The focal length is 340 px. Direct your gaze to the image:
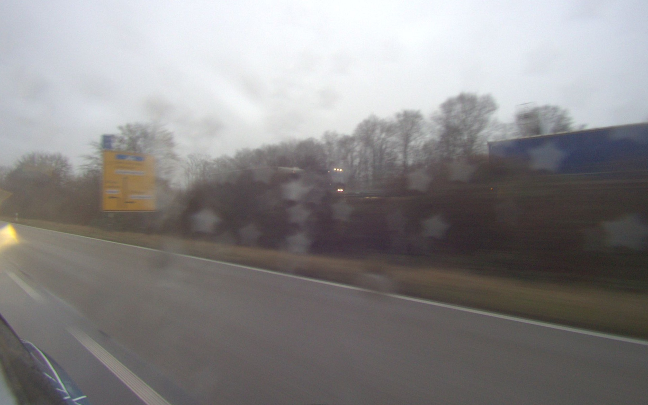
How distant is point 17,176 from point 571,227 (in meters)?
84.1

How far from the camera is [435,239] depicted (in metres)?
10.4

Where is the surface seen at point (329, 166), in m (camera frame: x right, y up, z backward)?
(0.51, 1.58, -15.84)

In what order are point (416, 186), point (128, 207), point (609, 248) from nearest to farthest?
point (609, 248) < point (416, 186) < point (128, 207)

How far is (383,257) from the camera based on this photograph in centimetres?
1087

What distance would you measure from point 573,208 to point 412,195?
4399 mm

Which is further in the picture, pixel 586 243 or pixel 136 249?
pixel 136 249

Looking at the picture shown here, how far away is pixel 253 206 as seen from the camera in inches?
633

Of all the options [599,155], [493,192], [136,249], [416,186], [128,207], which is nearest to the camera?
[493,192]

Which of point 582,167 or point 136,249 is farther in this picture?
point 582,167

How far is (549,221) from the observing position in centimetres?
816

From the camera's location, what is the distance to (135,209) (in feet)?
72.5

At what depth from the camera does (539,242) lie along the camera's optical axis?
877 cm

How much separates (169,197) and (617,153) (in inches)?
1070

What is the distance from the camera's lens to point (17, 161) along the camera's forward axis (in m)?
64.7

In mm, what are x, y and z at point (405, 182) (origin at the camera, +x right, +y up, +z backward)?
(3032, 635, -11806)

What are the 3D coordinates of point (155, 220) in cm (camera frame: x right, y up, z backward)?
(-1196, -136, -2456)

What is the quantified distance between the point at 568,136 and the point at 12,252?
2717 cm

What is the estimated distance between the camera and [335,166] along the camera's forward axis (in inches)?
619

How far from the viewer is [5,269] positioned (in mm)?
8268

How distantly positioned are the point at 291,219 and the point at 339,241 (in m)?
2.59

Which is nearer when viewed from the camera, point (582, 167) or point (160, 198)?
point (582, 167)

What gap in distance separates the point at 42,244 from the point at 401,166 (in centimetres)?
1506
